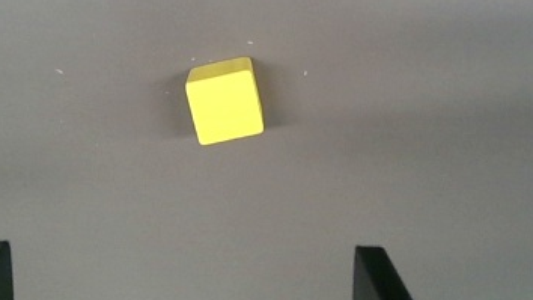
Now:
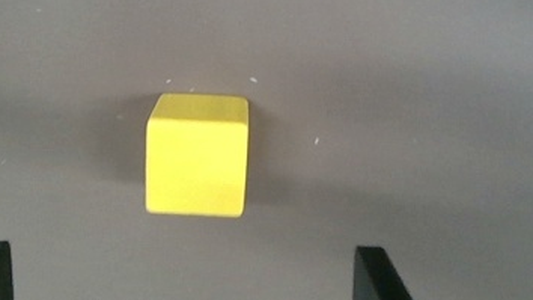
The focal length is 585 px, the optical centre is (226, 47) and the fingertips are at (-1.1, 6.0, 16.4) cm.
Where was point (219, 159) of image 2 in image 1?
[238, 97]
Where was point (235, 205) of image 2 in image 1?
[258, 126]
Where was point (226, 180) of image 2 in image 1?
[247, 109]
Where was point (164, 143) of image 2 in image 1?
[200, 96]
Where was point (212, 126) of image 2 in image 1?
[227, 76]
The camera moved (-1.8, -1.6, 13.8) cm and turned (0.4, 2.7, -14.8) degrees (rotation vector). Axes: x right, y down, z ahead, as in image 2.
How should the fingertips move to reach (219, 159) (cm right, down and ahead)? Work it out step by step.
Match in image 1: (238, 97)
Lens distortion: small
Without the rotation = (238, 97) rotated by (-0.4, -2.7, 14.8) degrees = (197, 99)
Shift in y = 99 - 159 = -60 px
Pixels from centre = 99 - 47 = 52 px
Depth = (focal length * move down - pixels from centre * move ahead) / shift = (585 * (-1.6) - 52 * 13.8) / (-60) = (-936 - 717.6) / (-60) = -1653.6 / (-60) = 27.6 cm
Right of the camera = (x - centre x) * depth / focal length = (219 - 226) * 27.6 / 585 = -0.3 cm
Down from the camera = (y - centre y) * depth / focal length = (159 - 47) * 27.6 / 585 = 5.3 cm
From the fingertips = (right, down, depth) - fingertips = (-0.3, 5.3, 27.6) - (-1.1, 6.0, 16.4) = (0.8, -0.7, 11.2) cm
Would the fingertips close on that exact spot? no
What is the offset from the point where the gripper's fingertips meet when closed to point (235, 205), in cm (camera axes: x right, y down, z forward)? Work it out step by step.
Match in image 1: (258, 126)
Lens distortion: small
Without the rotation = (258, 126) rotated by (-0.4, -2.7, 14.8) degrees = (209, 132)
Shift in y = 132 - 205 = -73 px
Pixels from centre = 132 - 47 = 85 px
Depth = (focal length * move down - pixels from centre * move ahead) / shift = (585 * (-1.6) - 85 * 13.8) / (-73) = (-936 - 1173) / (-73) = -2109 / (-73) = 28.9 cm
Right of the camera = (x - centre x) * depth / focal length = (235 - 226) * 28.9 / 585 = 0.4 cm
Down from the camera = (y - centre y) * depth / focal length = (205 - 47) * 28.9 / 585 = 7.8 cm
From the fingertips = (right, down, depth) - fingertips = (0.4, 7.8, 28.9) - (-1.1, 6.0, 16.4) = (1.5, 1.8, 12.5) cm
Would the fingertips close on that exact spot? no
